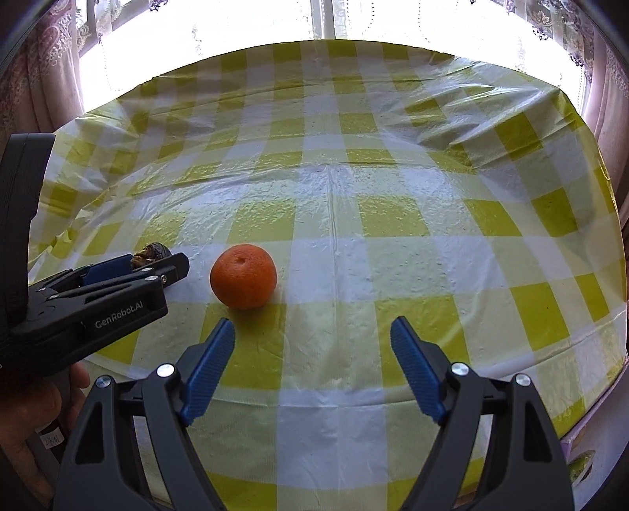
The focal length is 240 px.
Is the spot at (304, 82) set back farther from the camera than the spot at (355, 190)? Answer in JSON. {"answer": true}
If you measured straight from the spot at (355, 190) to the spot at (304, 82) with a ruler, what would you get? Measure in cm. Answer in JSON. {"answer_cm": 32}
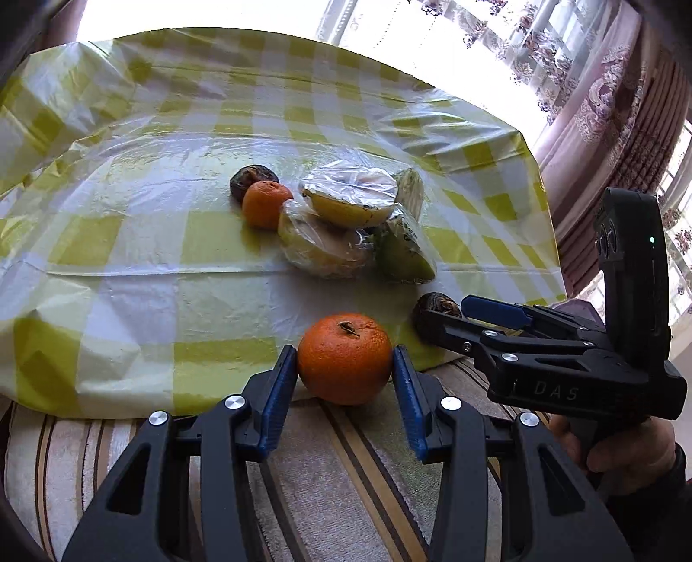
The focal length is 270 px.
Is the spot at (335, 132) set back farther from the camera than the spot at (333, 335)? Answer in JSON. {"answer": true}
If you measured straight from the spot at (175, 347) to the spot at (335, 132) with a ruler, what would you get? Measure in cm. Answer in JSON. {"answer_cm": 41}
